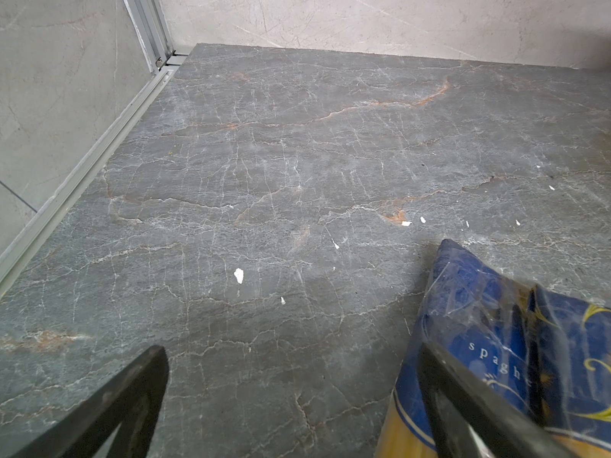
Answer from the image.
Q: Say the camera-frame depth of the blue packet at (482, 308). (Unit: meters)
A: 0.138 m
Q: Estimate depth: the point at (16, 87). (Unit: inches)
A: 8.4 in
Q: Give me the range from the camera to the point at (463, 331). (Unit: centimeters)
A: 13.1 cm
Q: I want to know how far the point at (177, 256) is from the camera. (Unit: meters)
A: 0.178 m
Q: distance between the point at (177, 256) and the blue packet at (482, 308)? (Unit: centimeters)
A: 18.7 cm
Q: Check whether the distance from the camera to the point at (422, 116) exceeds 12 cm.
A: yes
